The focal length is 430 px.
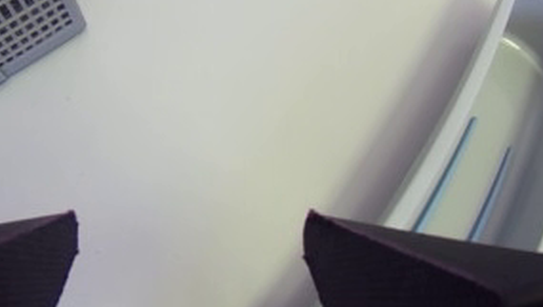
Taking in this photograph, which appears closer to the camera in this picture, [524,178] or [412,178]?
[412,178]

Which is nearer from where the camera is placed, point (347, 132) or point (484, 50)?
point (484, 50)

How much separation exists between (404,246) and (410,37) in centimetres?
24.5

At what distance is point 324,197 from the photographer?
23.9 centimetres

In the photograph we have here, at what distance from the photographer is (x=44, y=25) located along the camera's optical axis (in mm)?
225

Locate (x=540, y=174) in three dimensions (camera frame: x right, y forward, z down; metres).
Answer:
(0.169, 0.233, 0.017)

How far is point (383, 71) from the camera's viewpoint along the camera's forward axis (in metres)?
0.272

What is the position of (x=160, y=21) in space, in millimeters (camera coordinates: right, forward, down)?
(-70, 263, -85)

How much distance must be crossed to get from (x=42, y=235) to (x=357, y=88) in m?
0.218

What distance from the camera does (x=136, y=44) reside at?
0.255 metres

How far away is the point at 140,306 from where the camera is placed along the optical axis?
20.6 centimetres

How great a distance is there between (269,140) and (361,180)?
57 mm

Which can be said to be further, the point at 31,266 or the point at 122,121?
the point at 122,121

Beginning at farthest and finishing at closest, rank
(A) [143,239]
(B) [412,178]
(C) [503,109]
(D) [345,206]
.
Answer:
(C) [503,109] > (D) [345,206] > (A) [143,239] > (B) [412,178]

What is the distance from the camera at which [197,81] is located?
0.826ft

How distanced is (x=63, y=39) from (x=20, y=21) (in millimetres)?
40

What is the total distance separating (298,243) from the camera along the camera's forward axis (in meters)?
0.229

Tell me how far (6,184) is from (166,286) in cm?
10.9

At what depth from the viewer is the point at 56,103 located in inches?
9.24

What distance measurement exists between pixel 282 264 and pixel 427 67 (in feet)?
0.529

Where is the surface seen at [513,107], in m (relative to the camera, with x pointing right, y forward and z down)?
(0.176, 0.277, -0.028)

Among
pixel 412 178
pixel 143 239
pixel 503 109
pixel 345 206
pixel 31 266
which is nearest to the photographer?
pixel 31 266

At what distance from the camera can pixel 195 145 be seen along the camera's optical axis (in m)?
0.239
